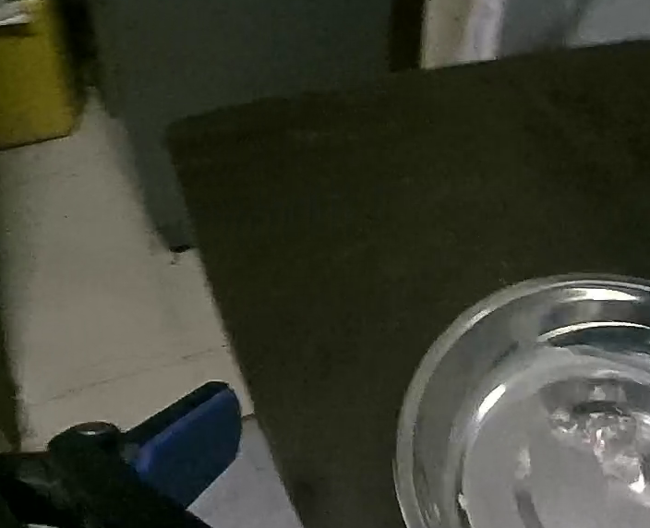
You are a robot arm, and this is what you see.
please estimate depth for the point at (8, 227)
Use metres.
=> Roughly 1.417 metres from the viewpoint.
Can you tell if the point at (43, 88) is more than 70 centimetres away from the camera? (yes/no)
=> Yes
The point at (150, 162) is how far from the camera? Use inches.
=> The camera is 47.4 inches from the point at (150, 162).
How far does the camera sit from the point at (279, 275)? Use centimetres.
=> Estimated at 31.1 centimetres.
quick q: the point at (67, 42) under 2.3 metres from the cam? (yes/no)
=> Yes
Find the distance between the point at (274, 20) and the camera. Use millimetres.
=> It's about 1064 millimetres away.
